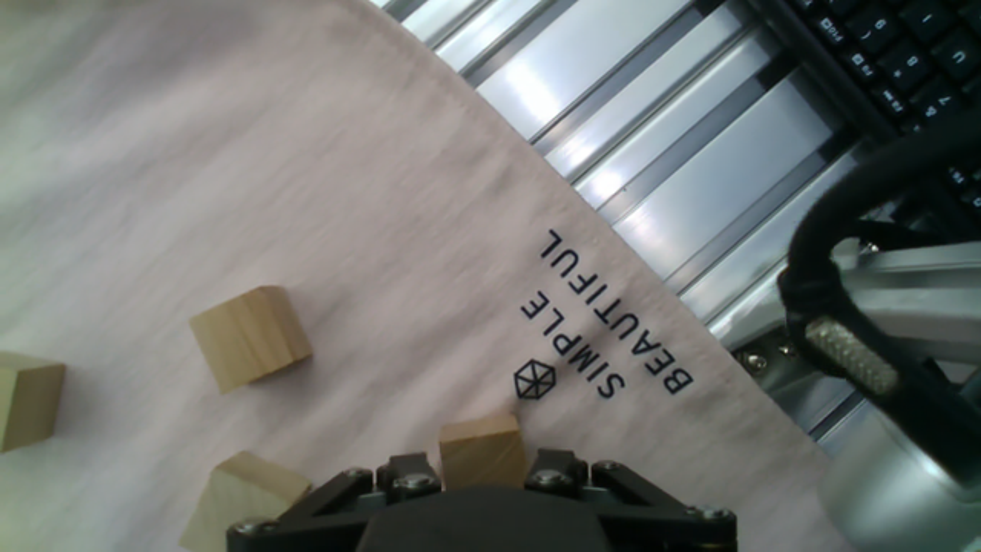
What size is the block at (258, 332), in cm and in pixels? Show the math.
Physical size ≈ 3.6 cm
Opposite edges: (205, 357), (296, 315)
Apparent size = √((296 − 205)² + (357 − 315)²) = 100 px
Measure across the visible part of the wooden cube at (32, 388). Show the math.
Physical size ≈ 3.1 cm
Opposite edges: (32, 358), (32, 442)
Apparent size = 442 − 358 = 84 px
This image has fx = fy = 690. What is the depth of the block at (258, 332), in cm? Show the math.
Distance = focal length × physical size / apparent size = 690 × 3.6 / 100 = 24.8 cm
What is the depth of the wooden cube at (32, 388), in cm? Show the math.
Distance = focal length × physical size / apparent size = 690 × 3.1 / 84 = 25.5 cm
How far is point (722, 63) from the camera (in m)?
0.288
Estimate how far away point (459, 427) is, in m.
0.255
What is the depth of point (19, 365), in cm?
25.3
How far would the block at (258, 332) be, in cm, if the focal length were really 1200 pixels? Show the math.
Distance = focal length × physical size / apparent size = 1200 × 3.6 / 100 = 43.2 cm
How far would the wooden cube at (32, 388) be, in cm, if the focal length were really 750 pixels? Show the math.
Distance = focal length × physical size / apparent size = 750 × 3.1 / 84 = 27.7 cm
